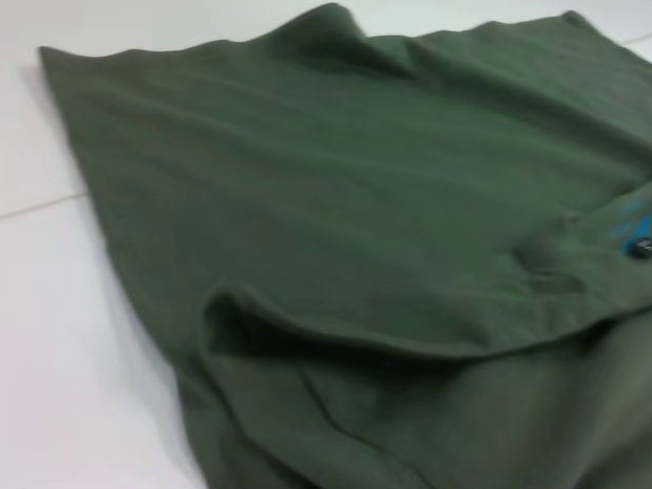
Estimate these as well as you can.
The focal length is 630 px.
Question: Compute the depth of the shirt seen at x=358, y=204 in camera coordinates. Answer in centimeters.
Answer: 37.0 centimeters

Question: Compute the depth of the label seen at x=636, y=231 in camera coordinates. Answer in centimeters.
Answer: 37.9 centimeters

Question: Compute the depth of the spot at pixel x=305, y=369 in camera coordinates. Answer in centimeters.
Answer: 27.4 centimeters

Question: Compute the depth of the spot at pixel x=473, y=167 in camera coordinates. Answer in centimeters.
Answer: 41.2 centimeters

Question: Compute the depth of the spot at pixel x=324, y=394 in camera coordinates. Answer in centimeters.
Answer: 26.6 centimeters

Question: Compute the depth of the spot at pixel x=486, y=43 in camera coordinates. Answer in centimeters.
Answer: 56.3 centimeters

